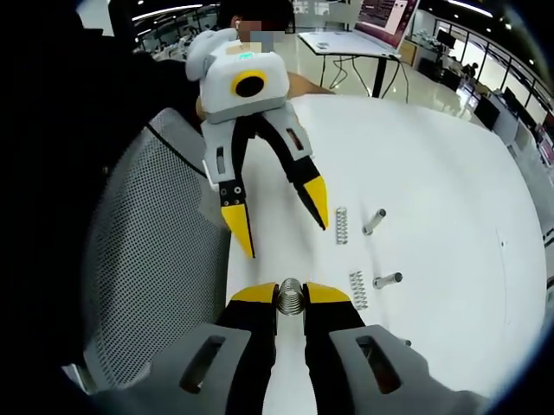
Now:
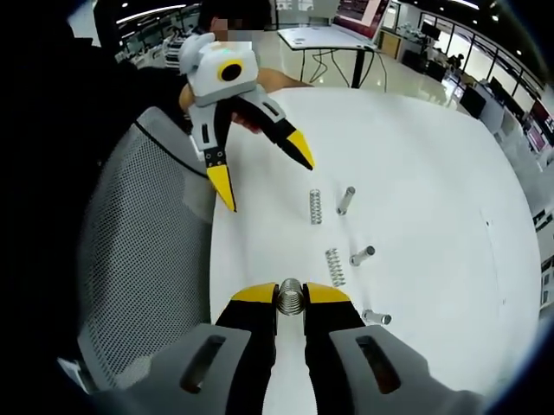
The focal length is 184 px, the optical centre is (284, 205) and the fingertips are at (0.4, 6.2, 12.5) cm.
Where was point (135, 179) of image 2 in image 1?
[147, 188]
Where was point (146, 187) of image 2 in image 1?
[160, 197]
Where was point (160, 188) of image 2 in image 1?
[175, 199]
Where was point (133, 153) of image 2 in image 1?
[146, 159]
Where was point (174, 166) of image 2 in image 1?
[190, 174]
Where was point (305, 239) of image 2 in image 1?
[329, 260]
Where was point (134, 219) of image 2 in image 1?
[144, 229]
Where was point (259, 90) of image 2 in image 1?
[288, 109]
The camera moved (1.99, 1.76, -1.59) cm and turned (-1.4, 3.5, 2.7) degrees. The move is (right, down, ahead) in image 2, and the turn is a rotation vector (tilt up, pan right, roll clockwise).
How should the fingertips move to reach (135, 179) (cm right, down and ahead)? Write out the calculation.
Same point in image 1: (147, 188)
Lens distortion: too large to triangulate
Depth ≈ 18.1 cm
Right of the camera ≈ -19.5 cm
Down from the camera ≈ -3.4 cm
Offset = (right, down, depth) − fingertips = (-19.5, -3.4, 18.1) − (0.4, 6.2, 12.5) = (-19.9, -9.6, 5.6) cm
Between the fingers? no
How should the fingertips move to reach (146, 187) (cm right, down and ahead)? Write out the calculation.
Same point in image 1: (160, 197)
Lens distortion: too large to triangulate
Depth ≈ 19.8 cm
Right of the camera ≈ -18.7 cm
Down from the camera ≈ -2.5 cm
Offset = (right, down, depth) − fingertips = (-18.7, -2.5, 19.8) − (0.4, 6.2, 12.5) = (-19.1, -8.7, 7.3) cm
Between the fingers? no
